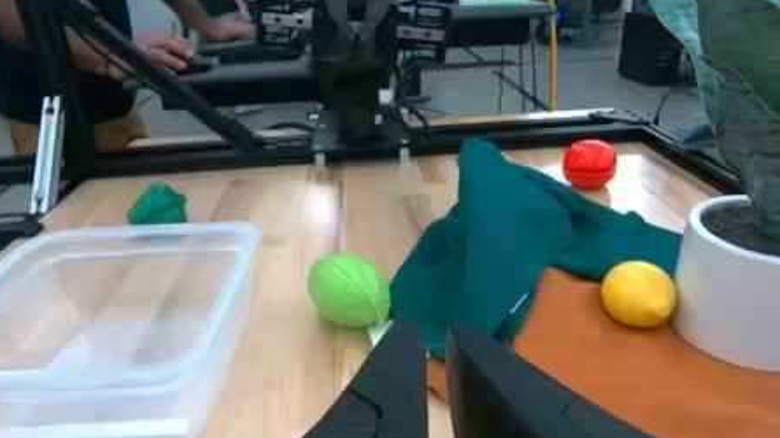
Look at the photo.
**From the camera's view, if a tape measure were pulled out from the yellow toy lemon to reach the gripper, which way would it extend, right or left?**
left

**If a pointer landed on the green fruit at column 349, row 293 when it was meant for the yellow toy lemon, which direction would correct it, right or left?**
right

